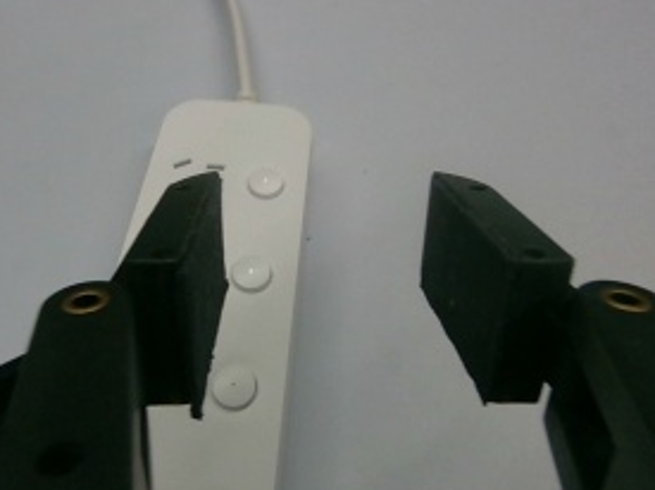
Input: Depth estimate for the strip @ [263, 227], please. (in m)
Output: 0.202
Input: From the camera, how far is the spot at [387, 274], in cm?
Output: 23.3
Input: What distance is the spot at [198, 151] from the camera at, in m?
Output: 0.219
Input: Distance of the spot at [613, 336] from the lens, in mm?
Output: 70
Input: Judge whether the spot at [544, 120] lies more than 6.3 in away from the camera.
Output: Yes.
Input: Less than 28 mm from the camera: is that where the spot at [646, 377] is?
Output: No.
